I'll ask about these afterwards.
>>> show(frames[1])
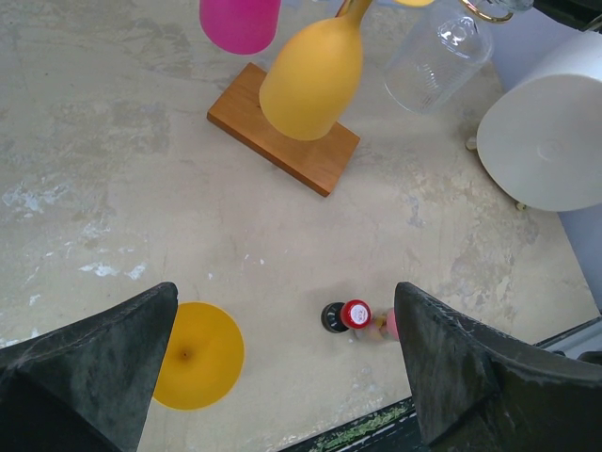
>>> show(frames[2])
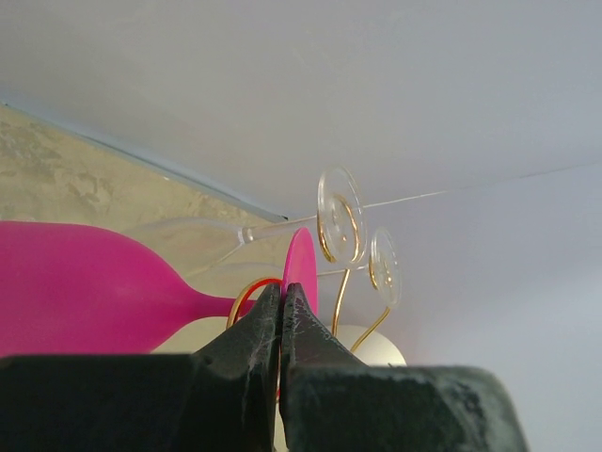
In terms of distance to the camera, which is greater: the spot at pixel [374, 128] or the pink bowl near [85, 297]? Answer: The spot at pixel [374, 128].
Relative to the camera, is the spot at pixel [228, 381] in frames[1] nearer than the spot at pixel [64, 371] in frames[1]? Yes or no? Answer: No.
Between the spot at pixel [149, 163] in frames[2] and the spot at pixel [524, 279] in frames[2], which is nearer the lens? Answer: The spot at pixel [149, 163] in frames[2].
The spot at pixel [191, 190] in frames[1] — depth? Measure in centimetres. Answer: 49.6 cm.
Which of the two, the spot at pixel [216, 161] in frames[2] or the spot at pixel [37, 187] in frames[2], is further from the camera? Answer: The spot at pixel [216, 161] in frames[2].
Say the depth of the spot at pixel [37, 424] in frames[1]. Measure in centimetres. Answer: 7.0 cm.
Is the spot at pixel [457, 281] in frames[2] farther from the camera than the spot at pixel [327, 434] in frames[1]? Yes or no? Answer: Yes.
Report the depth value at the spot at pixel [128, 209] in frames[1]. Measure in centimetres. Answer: 46.1 cm.
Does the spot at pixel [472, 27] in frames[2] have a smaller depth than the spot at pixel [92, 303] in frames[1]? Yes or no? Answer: Yes.
